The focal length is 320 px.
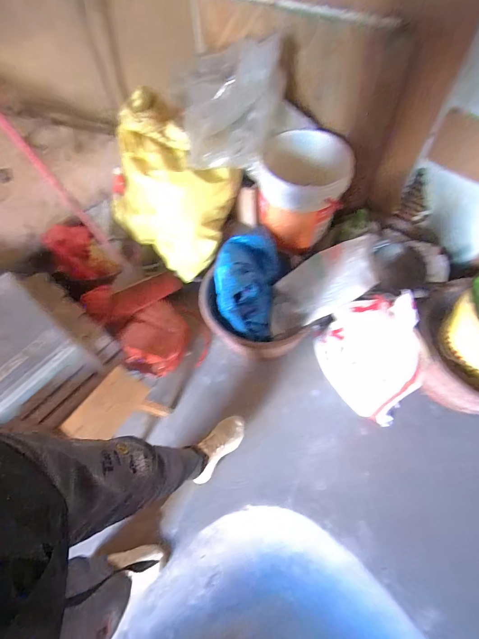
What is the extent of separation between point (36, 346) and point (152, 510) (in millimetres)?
619

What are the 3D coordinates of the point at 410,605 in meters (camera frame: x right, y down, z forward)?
(0.476, 0.798, 0.881)

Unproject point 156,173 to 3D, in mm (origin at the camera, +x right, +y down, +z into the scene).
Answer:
(-273, -478, 1037)

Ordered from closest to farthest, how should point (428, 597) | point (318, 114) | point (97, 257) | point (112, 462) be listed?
point (112, 462) < point (428, 597) < point (318, 114) < point (97, 257)

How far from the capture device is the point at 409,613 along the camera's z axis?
879 millimetres

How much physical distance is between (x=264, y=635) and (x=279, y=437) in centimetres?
66.5

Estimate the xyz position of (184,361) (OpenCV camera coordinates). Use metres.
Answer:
(-0.223, 0.171, 1.283)

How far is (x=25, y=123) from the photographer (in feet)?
3.413

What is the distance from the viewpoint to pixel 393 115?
41.06 inches

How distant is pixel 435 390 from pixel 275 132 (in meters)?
1.081

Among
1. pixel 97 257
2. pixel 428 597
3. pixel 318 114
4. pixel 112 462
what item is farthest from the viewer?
pixel 97 257

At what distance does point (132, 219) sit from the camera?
4.021 feet

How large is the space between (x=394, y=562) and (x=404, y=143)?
1.312 m

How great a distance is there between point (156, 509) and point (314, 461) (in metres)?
0.540

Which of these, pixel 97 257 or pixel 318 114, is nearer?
pixel 318 114

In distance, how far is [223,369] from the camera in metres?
1.244

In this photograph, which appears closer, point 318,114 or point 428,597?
point 428,597

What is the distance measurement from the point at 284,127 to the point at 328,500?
1.302 metres

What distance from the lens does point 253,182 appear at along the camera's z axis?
1.242 m

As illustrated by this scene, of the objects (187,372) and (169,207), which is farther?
(187,372)

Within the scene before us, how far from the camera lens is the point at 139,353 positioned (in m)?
1.182

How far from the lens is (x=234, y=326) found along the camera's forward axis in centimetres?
106.8

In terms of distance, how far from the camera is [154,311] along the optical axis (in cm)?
127.3
